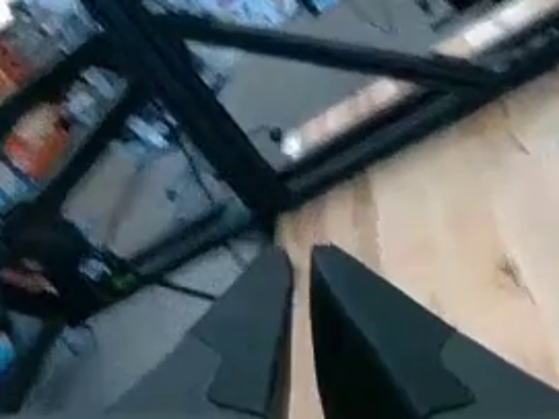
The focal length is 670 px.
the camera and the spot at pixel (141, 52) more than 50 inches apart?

No.

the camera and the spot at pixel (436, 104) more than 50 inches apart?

No.

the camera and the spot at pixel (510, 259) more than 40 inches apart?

No.

